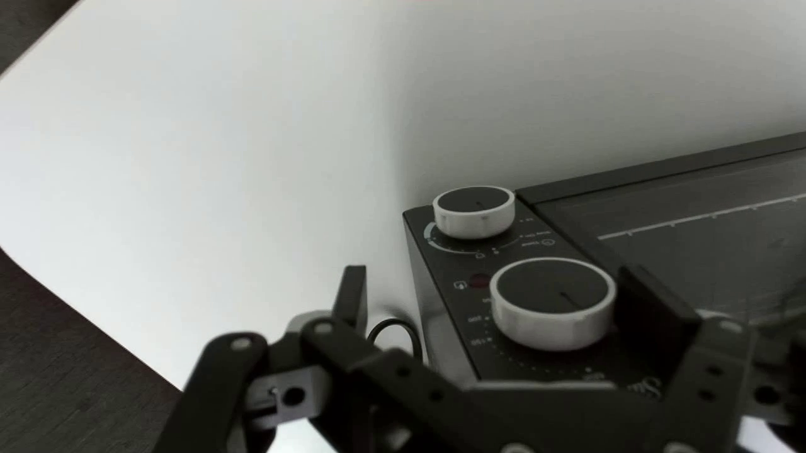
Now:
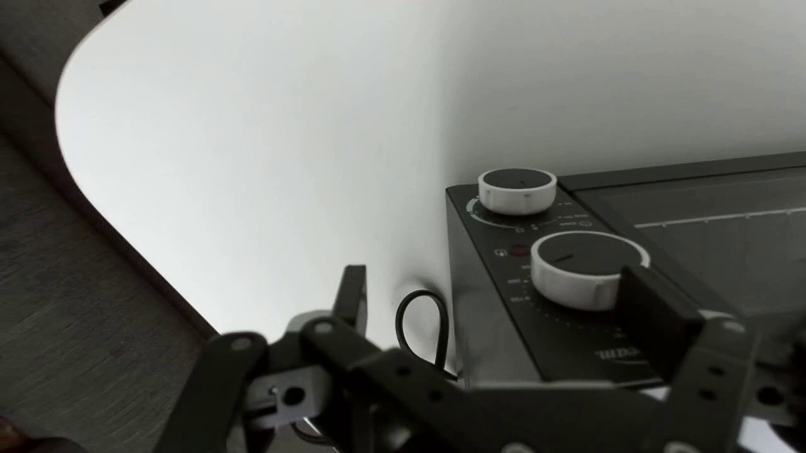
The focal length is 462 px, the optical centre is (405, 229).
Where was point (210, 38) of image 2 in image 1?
[130, 76]
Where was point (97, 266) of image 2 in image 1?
[54, 316]
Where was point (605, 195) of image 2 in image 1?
[567, 206]
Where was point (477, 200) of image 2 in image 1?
[434, 224]
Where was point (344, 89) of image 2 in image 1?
[283, 117]
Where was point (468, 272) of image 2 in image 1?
[433, 300]
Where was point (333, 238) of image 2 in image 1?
[290, 274]
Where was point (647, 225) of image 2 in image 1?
[612, 235]
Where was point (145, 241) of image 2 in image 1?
[83, 299]
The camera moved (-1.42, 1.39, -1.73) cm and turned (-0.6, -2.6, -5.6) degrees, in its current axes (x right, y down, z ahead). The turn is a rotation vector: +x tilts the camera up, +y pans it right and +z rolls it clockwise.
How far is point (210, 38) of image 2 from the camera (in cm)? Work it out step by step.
In image 1: (130, 76)
Lens distortion: small
Corrected for the turn = (130, 76) rotated by (0.6, 2.6, 5.6) degrees = (173, 50)
Shift in x = 173 - 210 = -37 px
Pixels from centre = 173 - 405 = -232 px
Depth = (focal length · move right - pixels from centre · move ahead) / shift = (462 · (-1.42) - (-232) · (-1.73)) / (-37) = (-656.04 - 401.36) / (-37) = -1057.4 / (-37) = 28.6 cm
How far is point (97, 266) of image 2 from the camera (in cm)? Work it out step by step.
In image 1: (54, 316)
Lens distortion: small
Corrected for the turn = (54, 316) rotated by (0.6, 2.6, 5.6) degrees = (80, 276)
Shift in x = 80 - 97 = -17 px
Pixels from centre = 80 - 405 = -325 px
Depth = (focal length · move right - pixels from centre · move ahead) / shift = (462 · (-1.42) - (-325) · (-1.73)) / (-17) = (-656.04 - 562.25) / (-17) = -1218.29 / (-17) = 71.7 cm
